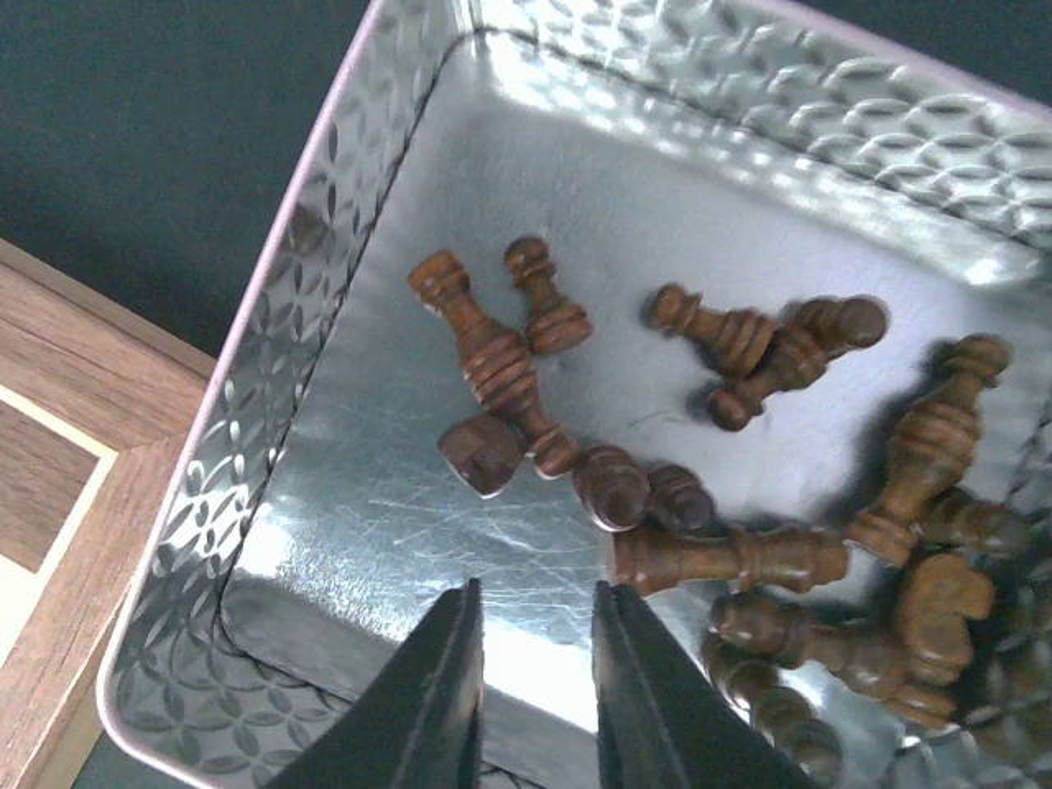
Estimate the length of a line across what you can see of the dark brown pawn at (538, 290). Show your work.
Physical span ≈ 2.8 cm
Endpoints: (514, 242), (566, 347)
Span in the image = √((566 - 514)² + (347 - 242)²) = 117 px
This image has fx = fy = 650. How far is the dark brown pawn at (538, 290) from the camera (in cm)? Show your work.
Depth = focal length · physical span / span in the image = 650 · 2.8 / 117 = 15.6 cm
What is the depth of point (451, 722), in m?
0.067
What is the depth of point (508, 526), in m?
0.161
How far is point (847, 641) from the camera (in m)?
0.144
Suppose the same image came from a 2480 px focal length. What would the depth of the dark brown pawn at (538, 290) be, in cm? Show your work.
Depth = focal length · physical span / span in the image = 2480 · 2.8 / 117 = 59.4 cm
